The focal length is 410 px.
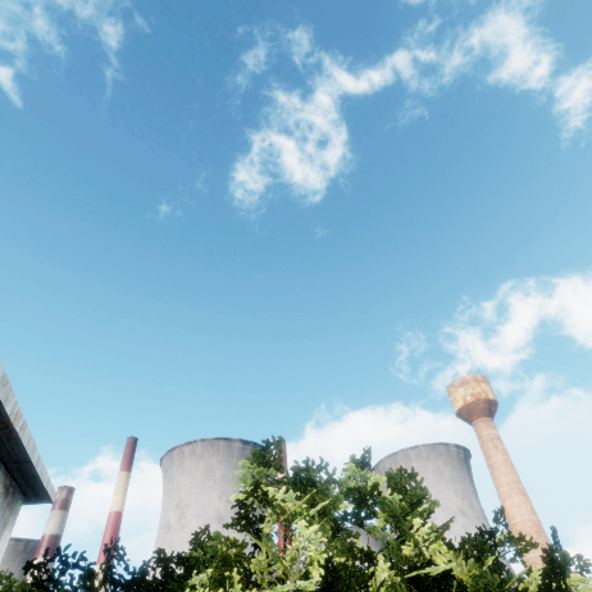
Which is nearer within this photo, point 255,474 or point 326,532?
point 326,532

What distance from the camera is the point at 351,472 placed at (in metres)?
16.3

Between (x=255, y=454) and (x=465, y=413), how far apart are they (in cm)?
6517

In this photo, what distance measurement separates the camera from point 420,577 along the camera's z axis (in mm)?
12511

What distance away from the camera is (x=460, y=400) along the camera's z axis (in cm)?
6953

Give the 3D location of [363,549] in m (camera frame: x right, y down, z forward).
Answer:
(2.40, 8.81, 14.11)

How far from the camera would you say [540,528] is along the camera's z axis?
181ft

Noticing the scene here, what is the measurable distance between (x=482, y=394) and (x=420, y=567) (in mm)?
61493

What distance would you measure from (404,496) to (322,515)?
4.85 meters

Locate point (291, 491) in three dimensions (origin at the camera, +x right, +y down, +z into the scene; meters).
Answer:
(-0.07, 5.65, 11.81)

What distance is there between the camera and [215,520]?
74378 mm

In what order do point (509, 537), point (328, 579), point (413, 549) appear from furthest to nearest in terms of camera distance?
1. point (509, 537)
2. point (413, 549)
3. point (328, 579)

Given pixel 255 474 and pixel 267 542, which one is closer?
pixel 267 542

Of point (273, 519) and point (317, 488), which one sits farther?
point (317, 488)

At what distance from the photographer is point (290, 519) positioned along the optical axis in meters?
11.3

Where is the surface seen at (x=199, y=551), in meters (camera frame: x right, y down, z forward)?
(-5.01, 13.56, 21.93)

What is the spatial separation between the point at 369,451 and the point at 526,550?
10.3 metres

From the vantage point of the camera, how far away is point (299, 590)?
1030 cm

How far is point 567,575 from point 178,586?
17.4 m

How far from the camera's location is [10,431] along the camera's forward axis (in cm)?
1076

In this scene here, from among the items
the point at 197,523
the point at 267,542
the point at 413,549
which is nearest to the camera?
the point at 267,542

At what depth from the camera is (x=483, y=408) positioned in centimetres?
6750

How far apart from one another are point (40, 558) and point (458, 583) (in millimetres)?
81373
